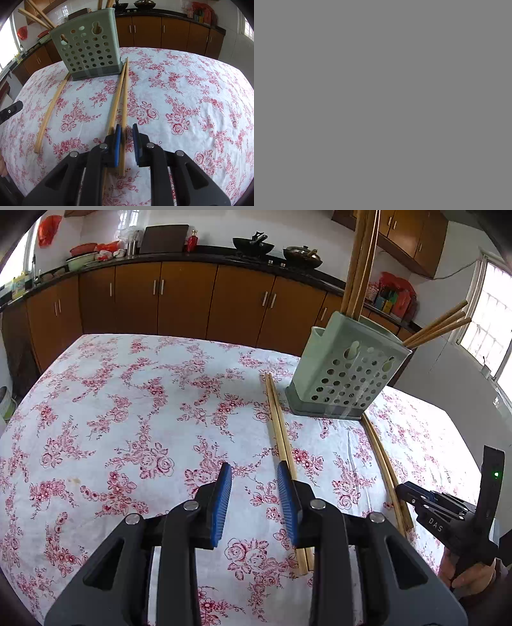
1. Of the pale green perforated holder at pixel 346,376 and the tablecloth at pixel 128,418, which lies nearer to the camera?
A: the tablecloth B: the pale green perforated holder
A
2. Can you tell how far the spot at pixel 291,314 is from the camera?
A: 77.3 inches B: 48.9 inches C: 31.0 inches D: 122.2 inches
B
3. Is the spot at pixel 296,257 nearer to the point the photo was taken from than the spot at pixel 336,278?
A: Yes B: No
A
